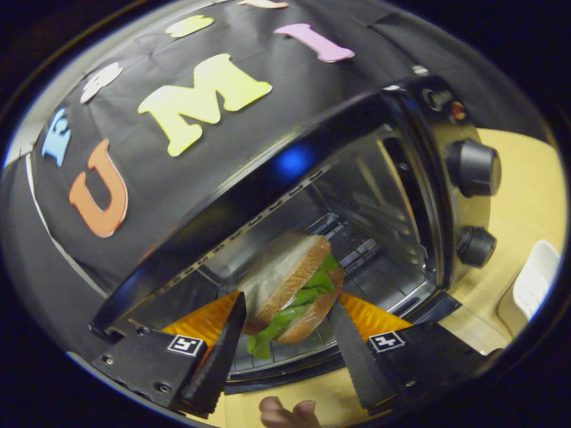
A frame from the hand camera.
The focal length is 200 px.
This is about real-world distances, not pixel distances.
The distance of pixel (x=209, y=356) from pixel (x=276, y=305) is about 6.6 cm.
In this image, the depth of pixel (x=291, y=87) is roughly 44.2 cm.
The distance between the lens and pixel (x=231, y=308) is 11.7 cm.
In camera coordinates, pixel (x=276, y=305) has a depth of 11.8 cm.
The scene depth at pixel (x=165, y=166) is 44.7 cm.
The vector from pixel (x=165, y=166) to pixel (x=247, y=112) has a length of 28.6 cm.
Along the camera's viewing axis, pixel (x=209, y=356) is 6.0 cm out.
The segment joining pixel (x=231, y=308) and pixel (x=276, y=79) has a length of 61.2 cm.
